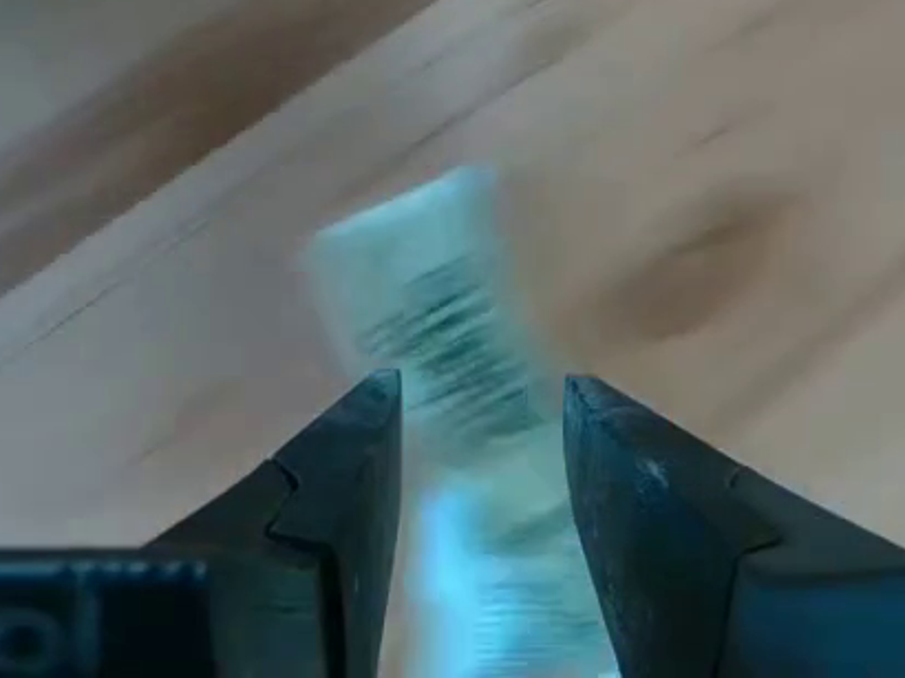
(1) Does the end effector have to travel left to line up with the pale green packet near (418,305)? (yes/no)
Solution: Yes
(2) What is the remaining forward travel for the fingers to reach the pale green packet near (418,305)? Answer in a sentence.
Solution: Depth-wise, along the approach, the pale green packet near (418,305) lies in front of the fingers by 0.5 inches.
